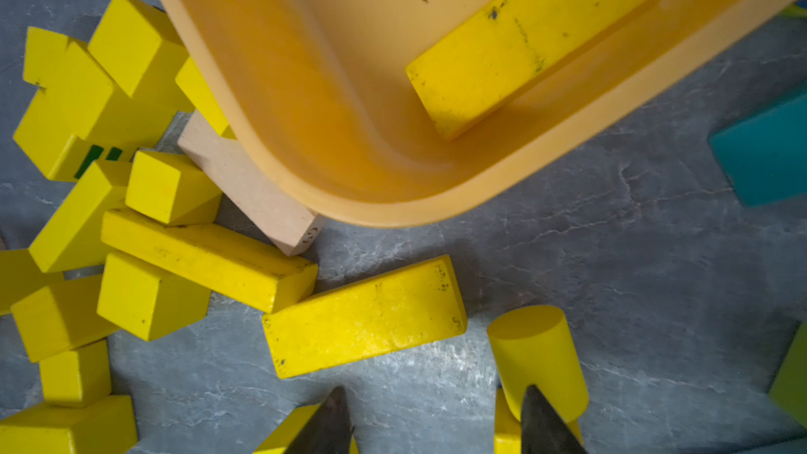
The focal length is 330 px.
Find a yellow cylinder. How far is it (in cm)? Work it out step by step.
Location: (528, 335)
Edge pixels: (500, 378), (576, 355)
Apparent size = sqrt((576 - 500)**2 + (378 - 355)**2) = 79 px
Real size ~ 2.8 cm
Depth = focal length * real size / apparent size = 330 * 2.8 / 79 = 11.7 cm
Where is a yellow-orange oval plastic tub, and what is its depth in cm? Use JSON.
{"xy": [304, 18], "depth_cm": 14.5}
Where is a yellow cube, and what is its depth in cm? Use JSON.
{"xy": [53, 443], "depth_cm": 16.4}
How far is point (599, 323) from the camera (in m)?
0.13
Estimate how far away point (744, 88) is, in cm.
11.8
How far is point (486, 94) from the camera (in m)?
0.12
